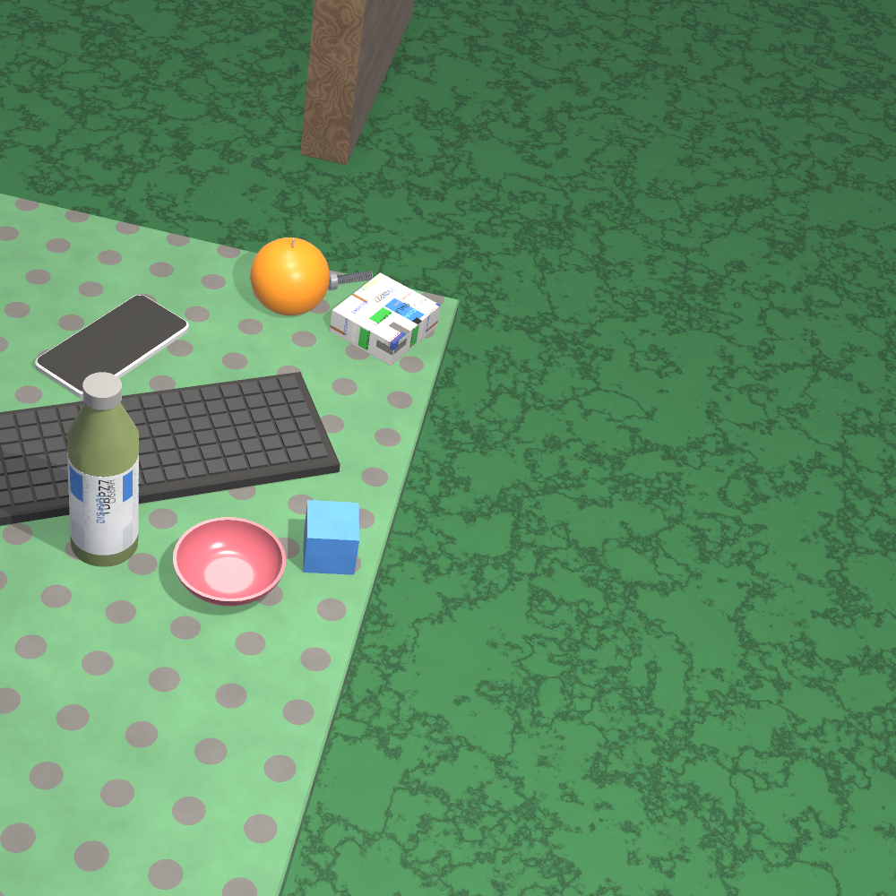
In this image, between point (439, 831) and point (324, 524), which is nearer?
point (324, 524)

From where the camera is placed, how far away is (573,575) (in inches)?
96.92

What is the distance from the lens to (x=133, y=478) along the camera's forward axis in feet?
4.259

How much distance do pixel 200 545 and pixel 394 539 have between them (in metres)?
1.106

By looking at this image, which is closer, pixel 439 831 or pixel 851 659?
pixel 439 831

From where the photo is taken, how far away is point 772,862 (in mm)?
2138

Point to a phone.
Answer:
(112, 343)

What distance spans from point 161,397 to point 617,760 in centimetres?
101.9

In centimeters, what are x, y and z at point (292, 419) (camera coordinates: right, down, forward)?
(-14.6, -2.7, 149.0)

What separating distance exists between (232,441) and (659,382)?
58.60 inches

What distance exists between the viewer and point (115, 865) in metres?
1.150

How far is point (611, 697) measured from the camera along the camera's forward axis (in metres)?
2.301

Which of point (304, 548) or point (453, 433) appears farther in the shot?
point (453, 433)

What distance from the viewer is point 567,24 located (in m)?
3.709

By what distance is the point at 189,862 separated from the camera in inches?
45.68

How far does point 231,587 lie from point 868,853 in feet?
3.945

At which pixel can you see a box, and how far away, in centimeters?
(384, 318), 159.0 centimeters

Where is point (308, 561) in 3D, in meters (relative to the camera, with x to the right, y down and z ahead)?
(-0.120, 0.098, 1.365)

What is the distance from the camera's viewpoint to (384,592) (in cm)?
238.3
